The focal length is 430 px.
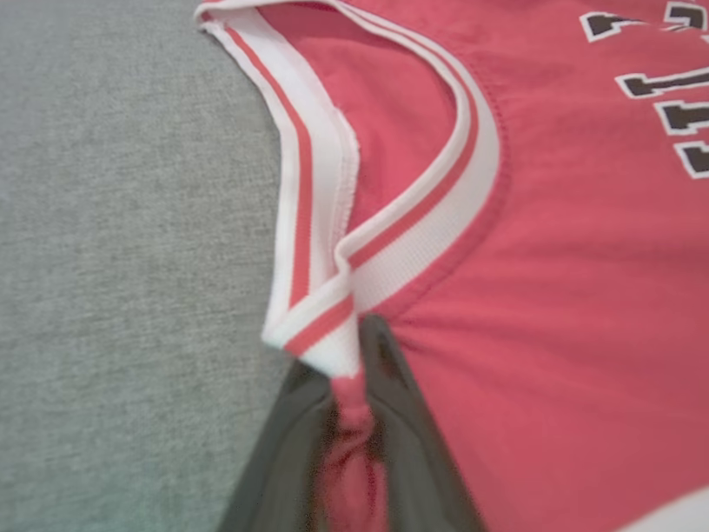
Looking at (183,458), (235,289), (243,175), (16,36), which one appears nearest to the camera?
(183,458)

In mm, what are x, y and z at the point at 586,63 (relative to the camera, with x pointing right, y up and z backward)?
(79, 69, -149)

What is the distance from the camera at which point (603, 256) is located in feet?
0.357

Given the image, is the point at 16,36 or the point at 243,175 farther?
the point at 16,36

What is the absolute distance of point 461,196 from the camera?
116mm

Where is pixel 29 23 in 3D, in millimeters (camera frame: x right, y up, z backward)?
(-136, 102, -176)

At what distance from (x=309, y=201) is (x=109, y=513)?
81 millimetres

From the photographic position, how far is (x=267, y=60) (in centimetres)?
14.9

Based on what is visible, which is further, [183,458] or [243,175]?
[243,175]

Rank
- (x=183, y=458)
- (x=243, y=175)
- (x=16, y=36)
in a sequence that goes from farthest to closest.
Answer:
(x=16, y=36) > (x=243, y=175) > (x=183, y=458)

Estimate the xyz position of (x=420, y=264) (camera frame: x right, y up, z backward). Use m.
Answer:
(0.016, 0.000, -0.107)

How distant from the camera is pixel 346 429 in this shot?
7.9 centimetres

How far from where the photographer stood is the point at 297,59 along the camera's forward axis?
0.150 metres

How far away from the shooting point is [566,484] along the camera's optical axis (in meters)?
0.080

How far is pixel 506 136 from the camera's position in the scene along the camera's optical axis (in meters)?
0.130

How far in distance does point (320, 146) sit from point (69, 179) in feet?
0.232

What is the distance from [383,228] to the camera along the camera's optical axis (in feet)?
0.357

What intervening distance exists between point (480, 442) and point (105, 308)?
0.088 m

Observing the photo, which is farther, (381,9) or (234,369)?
(381,9)

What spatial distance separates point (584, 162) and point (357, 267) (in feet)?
0.253

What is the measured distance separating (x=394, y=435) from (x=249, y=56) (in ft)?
0.443

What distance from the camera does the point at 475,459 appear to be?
0.271 feet

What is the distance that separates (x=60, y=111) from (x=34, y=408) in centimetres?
9.9
